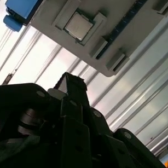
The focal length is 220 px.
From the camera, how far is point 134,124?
1.487 ft

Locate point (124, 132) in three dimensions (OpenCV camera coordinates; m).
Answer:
(0.024, 0.028, 0.129)

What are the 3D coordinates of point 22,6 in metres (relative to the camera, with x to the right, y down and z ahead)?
(-0.052, -0.065, 0.180)

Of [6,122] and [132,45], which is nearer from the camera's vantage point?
[6,122]

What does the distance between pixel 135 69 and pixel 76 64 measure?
107 millimetres

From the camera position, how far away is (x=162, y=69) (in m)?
0.41

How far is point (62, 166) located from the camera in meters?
0.07

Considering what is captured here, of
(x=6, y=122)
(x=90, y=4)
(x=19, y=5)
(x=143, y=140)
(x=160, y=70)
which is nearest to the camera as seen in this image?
(x=6, y=122)

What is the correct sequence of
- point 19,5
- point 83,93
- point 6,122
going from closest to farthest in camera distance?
point 6,122 < point 83,93 < point 19,5

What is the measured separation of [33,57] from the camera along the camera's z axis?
364 millimetres

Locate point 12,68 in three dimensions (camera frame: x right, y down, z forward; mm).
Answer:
(-124, -28, 368)

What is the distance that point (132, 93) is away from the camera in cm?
42.1

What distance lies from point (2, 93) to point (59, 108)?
1.38 inches

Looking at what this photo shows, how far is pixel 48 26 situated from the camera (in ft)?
1.11

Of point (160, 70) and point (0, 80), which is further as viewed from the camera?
point (160, 70)

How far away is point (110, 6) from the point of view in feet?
1.11

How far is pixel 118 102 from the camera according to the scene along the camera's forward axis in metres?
0.43

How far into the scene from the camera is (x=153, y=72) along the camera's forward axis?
0.41m

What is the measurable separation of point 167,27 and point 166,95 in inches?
5.14

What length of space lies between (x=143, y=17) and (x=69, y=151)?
315 millimetres

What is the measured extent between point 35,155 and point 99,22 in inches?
11.34

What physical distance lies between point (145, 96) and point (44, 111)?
1.121 ft

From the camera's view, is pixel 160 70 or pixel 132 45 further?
pixel 160 70
